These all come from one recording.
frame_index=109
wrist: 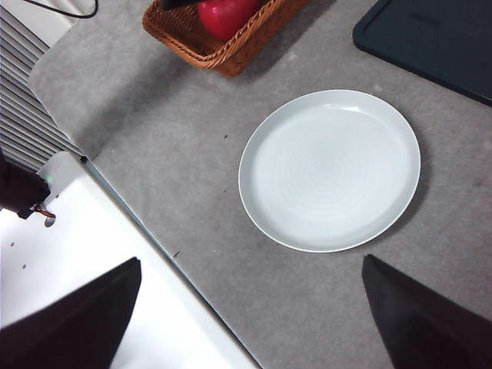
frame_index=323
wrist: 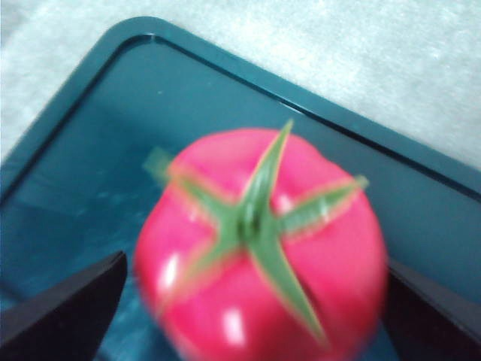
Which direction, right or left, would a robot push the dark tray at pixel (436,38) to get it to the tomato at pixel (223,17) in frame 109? left
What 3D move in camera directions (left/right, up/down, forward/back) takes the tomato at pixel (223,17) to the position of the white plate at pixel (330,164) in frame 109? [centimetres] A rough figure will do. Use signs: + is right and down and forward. 12, 20, -8
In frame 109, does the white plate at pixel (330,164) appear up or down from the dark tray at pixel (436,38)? down
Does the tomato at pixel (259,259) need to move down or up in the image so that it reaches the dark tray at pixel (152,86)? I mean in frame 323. up
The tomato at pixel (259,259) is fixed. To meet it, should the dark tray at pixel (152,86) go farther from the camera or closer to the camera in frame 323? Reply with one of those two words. closer
